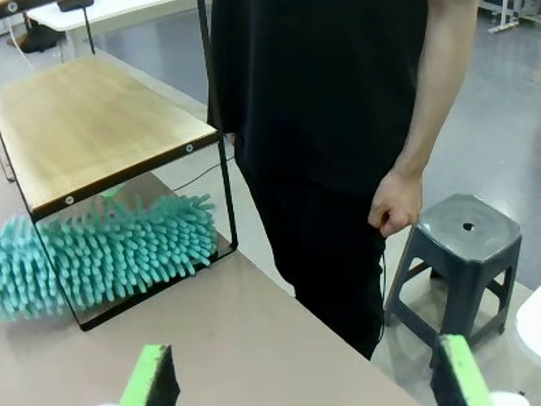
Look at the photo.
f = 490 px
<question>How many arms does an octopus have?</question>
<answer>Eight arms</answer>
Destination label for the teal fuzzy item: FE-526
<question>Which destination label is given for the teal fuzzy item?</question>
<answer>FE-526</answer>
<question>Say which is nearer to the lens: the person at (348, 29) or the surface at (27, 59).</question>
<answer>person at (348, 29)</answer>
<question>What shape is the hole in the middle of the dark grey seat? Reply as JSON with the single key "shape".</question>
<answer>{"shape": "round"}</answer>
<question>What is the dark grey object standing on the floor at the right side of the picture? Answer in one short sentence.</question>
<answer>It is a plastic stool.</answer>
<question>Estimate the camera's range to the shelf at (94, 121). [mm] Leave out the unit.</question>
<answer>538</answer>
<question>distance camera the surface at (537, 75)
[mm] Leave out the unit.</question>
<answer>3059</answer>
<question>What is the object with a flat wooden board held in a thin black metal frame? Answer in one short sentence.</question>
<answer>It is a small shelf rack.</answer>
